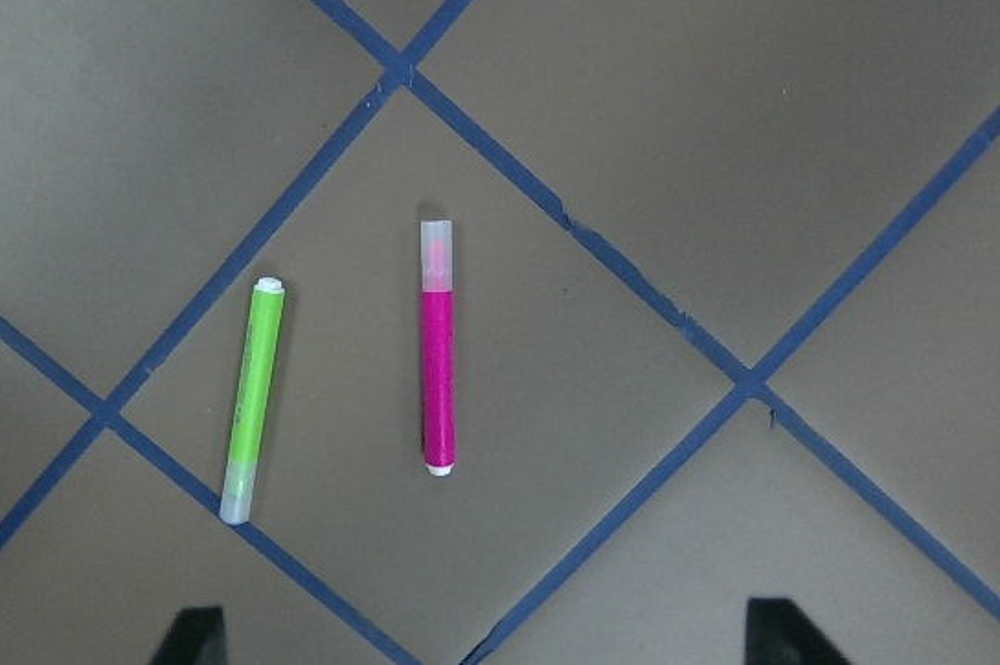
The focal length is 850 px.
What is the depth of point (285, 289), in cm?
43.9
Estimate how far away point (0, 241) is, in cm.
44.3
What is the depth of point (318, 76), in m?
0.420
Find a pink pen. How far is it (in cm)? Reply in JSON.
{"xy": [436, 232], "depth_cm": 41.9}
